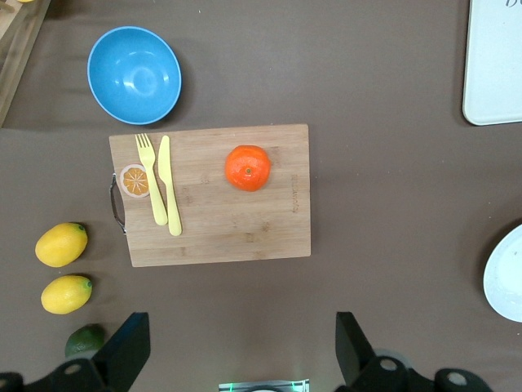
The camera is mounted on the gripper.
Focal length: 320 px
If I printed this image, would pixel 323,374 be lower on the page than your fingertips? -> yes
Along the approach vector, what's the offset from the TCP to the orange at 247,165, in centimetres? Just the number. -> 32.0
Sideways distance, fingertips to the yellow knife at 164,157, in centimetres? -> 15.5 to the left
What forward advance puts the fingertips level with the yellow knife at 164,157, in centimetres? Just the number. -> 37.0
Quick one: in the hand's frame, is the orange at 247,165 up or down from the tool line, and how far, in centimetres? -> 8.6 up
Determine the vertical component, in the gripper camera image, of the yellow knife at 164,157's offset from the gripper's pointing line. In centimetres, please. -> 10.0 up
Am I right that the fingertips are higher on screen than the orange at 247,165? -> no
